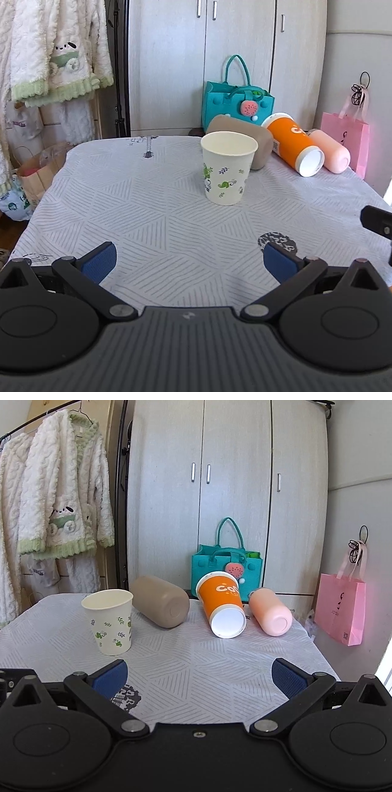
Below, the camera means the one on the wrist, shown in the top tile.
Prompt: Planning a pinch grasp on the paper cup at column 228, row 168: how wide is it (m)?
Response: I'd estimate 0.059 meters.

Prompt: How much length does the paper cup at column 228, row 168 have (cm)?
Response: Somewhere around 9.7 centimeters.

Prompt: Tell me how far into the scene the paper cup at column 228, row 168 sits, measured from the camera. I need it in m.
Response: Roughly 0.258 meters from the viewpoint.

